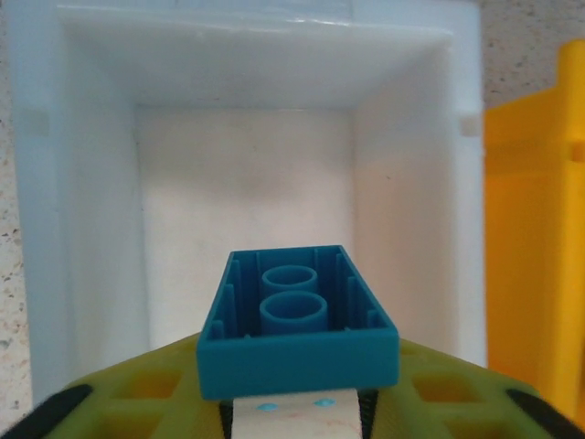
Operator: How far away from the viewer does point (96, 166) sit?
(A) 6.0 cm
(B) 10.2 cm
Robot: B
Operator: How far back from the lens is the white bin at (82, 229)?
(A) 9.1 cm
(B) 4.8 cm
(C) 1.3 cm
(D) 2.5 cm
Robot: A
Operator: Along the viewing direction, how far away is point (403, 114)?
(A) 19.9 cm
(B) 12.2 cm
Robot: B
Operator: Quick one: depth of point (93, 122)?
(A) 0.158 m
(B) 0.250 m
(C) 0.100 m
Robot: C
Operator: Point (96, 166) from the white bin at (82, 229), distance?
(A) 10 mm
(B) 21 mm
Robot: B
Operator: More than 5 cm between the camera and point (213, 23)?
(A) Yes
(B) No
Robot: A
